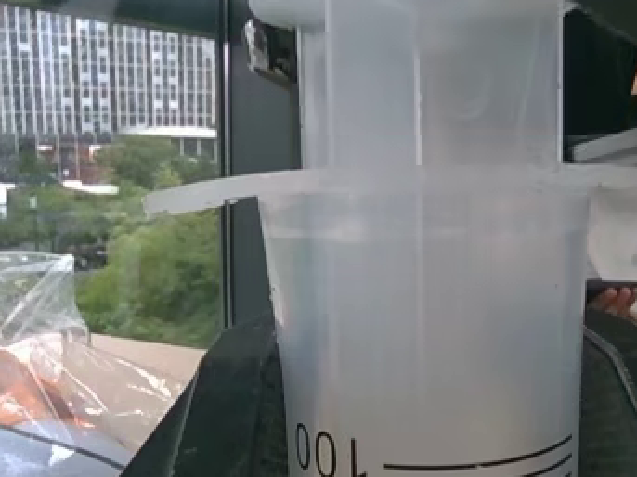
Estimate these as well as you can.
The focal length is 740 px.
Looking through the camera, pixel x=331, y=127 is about 8 cm away.
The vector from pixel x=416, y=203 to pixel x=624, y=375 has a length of 3 cm.
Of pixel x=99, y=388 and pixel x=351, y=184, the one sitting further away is pixel x=99, y=388.
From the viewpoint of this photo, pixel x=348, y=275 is 7 cm away.
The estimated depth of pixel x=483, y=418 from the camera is 7 cm.
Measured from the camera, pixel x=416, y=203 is 7 cm away.
